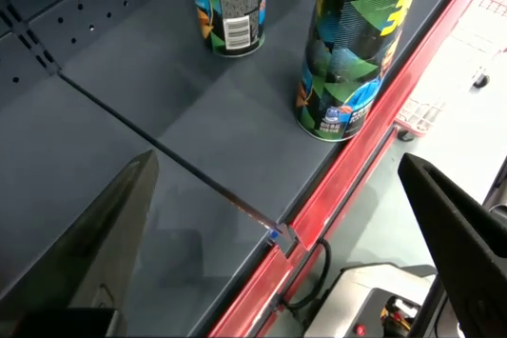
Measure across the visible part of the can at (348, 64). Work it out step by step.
True size ≈ 5.9 cm
Opposite edges: (305, 50), (383, 75)
Size in the image = √((383 − 305)² + (75 − 50)²) = 82 px
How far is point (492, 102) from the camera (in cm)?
147.7
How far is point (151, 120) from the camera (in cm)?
29.8
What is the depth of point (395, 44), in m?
0.211
